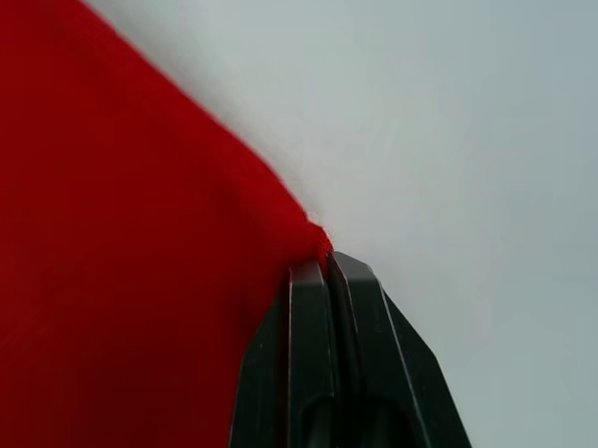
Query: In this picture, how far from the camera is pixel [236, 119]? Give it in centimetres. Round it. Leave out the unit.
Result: 11
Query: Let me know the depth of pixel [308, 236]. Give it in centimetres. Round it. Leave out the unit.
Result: 10
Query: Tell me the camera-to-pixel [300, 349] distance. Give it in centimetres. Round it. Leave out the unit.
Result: 6
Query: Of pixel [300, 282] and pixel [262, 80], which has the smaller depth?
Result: pixel [300, 282]
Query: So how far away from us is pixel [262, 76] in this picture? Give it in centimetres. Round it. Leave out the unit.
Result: 11
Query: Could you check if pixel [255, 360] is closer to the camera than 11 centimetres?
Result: yes
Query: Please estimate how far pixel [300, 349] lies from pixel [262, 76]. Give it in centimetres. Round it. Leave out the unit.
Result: 8
